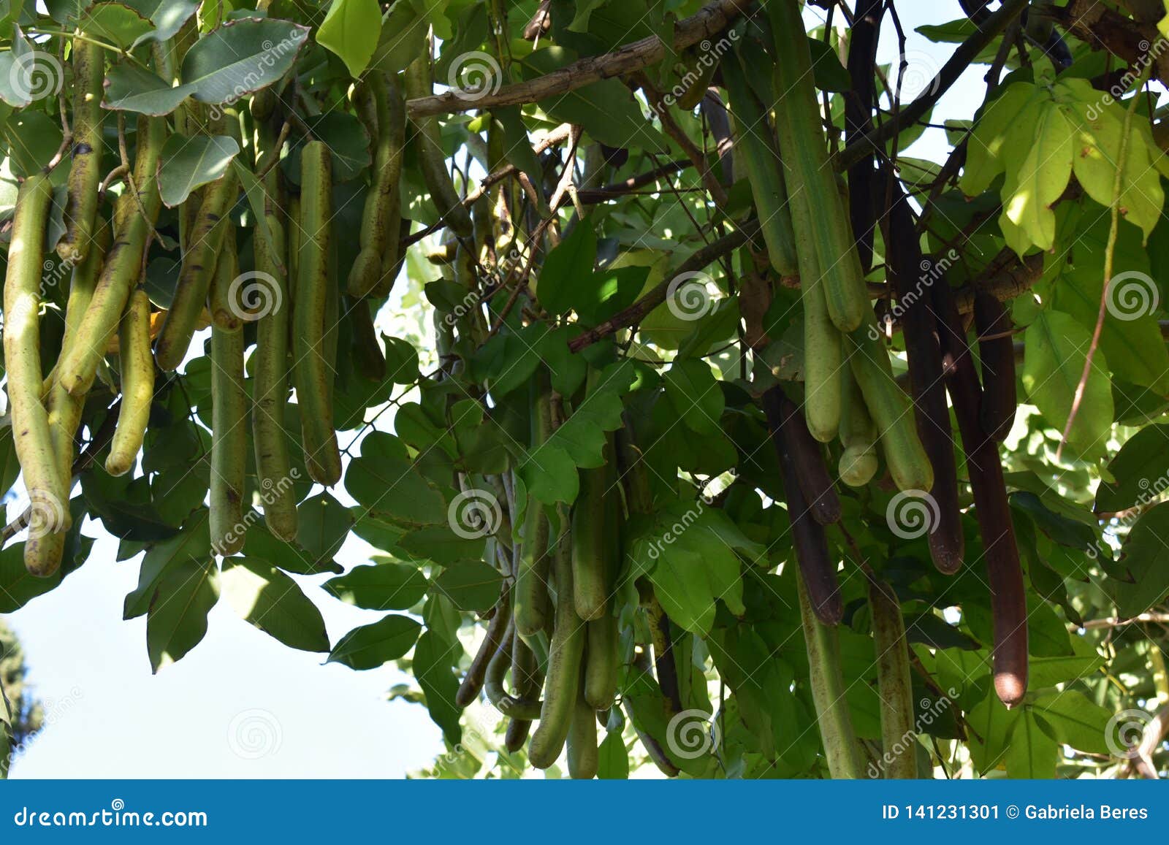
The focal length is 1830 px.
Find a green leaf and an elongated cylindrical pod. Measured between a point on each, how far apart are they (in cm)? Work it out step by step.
Green leaf: at (213, 67), depth ≈ 135.0 cm
Elongated cylindrical pod: at (987, 507), depth ≈ 144.8 cm
Gap in the image plane ≈ 67.8 cm
Depth gap = 144.8 − 135.0 = 9.8 cm
Distance = √(gap in the image plane² + depth gap²) = √(67.8² + 9.8²) = 68.5 cm
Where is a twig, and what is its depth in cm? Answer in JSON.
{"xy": [1108, 261], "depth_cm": 127.2}
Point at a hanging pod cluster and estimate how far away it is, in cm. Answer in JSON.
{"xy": [567, 613], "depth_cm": 153.9}
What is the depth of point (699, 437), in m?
1.709
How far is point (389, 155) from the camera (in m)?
1.585
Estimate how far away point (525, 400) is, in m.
1.721
